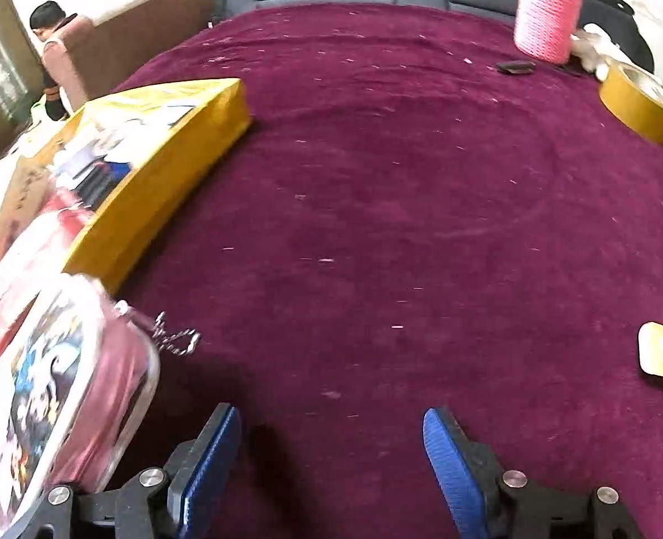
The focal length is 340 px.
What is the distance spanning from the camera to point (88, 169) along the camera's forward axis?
0.857 ft

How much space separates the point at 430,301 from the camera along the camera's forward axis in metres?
0.153

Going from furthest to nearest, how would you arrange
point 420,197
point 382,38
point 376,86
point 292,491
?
point 382,38, point 376,86, point 420,197, point 292,491

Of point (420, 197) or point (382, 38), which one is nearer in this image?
point (420, 197)

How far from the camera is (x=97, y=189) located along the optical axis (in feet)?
0.728

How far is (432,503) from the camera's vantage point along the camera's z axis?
0.341 ft

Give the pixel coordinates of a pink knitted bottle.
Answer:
(548, 18)

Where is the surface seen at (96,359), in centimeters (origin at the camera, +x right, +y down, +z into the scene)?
(-6.7, 2.3, 7.9)

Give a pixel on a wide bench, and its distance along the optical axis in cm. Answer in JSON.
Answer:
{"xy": [420, 202], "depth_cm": 18.8}

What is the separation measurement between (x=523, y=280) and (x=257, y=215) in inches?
5.89

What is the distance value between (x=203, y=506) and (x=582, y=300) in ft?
0.619

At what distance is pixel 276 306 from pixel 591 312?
0.533 ft

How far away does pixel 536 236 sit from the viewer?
0.169 meters

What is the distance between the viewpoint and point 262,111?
0.269m

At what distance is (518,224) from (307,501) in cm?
17.7

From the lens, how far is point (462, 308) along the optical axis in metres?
0.149

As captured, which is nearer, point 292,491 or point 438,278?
point 292,491

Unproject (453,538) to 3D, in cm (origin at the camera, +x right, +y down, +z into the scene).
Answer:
(4.8, 10.0, 9.4)

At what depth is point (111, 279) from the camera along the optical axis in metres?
0.169
